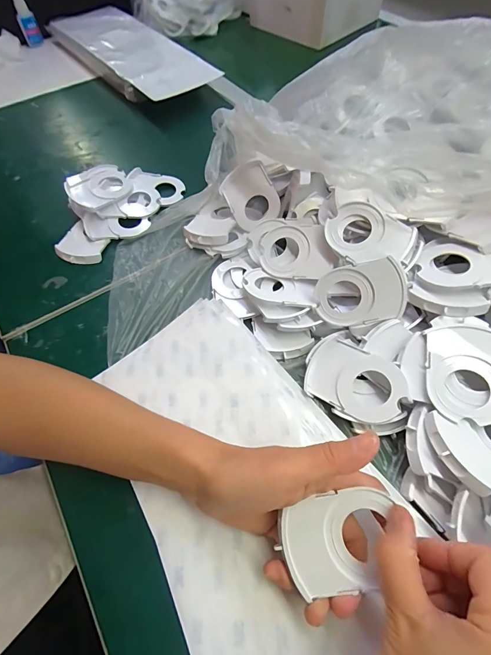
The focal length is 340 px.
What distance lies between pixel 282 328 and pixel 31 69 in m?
0.795

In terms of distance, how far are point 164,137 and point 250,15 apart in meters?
0.449

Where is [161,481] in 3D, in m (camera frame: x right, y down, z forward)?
(-0.057, 0.105, 0.233)

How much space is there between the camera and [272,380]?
0.308 metres

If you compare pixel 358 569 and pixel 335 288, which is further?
pixel 335 288

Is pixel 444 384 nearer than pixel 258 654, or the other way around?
pixel 258 654

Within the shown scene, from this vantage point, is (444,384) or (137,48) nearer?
(444,384)

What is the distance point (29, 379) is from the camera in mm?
256

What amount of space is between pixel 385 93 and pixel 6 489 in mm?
540

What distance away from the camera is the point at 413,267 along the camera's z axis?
12.10 inches

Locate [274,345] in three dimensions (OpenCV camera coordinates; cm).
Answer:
(2.8, 1.7, 33.1)

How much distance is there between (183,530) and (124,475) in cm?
5.9

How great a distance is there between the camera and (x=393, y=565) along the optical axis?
18.7 cm

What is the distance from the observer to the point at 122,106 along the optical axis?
56.8cm

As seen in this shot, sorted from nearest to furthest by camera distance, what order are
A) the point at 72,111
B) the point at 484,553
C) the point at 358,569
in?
1. the point at 484,553
2. the point at 358,569
3. the point at 72,111

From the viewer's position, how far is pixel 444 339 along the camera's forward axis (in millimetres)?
280

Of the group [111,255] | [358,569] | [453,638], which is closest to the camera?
[453,638]

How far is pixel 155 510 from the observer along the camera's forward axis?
0.856 ft

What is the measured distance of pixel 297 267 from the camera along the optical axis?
34.7cm

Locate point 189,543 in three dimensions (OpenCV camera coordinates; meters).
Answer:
(-0.041, 0.155, 0.249)

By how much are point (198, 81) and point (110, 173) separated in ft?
0.821

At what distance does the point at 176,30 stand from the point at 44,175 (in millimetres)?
488

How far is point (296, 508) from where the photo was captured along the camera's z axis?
0.219m
